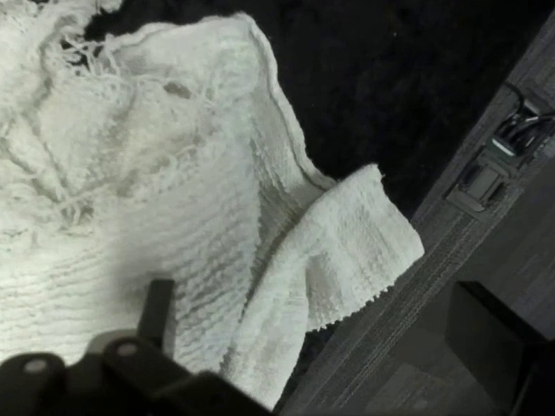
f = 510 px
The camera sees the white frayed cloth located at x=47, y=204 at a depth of 182 millimeters.
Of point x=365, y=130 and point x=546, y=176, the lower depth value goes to point x=365, y=130.
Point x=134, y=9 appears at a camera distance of 200 millimeters.
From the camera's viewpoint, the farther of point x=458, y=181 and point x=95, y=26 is point x=458, y=181.
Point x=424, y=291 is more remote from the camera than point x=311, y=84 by 1332 millimeters.
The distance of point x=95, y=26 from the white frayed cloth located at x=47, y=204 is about 74 millimeters.
